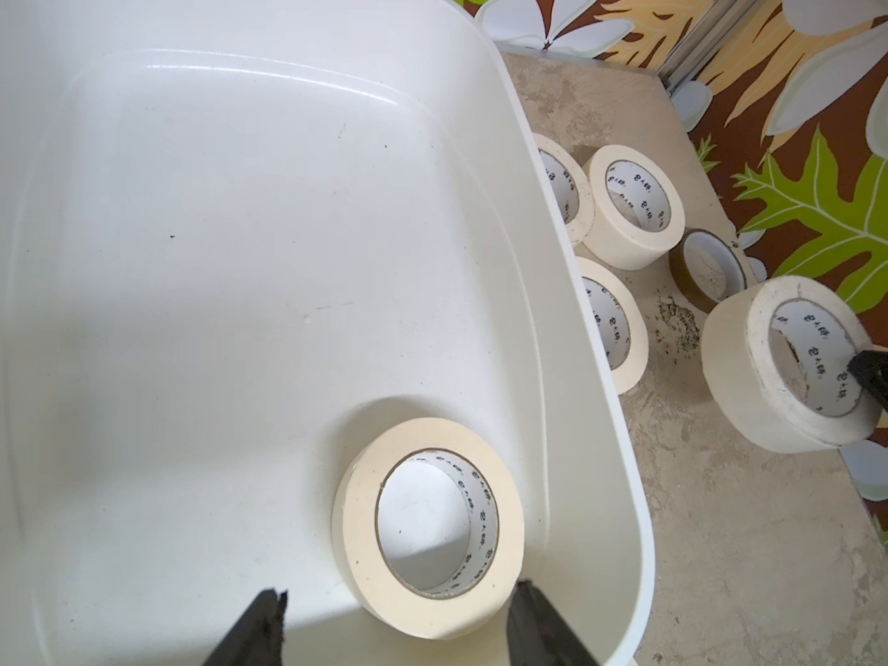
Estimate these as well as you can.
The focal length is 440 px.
Measured across, the tape roll at column 446, row 610 comes to 11.8 cm.
From where the picture was taken, the tape roll at column 446, row 610 is about 24.3 cm away.
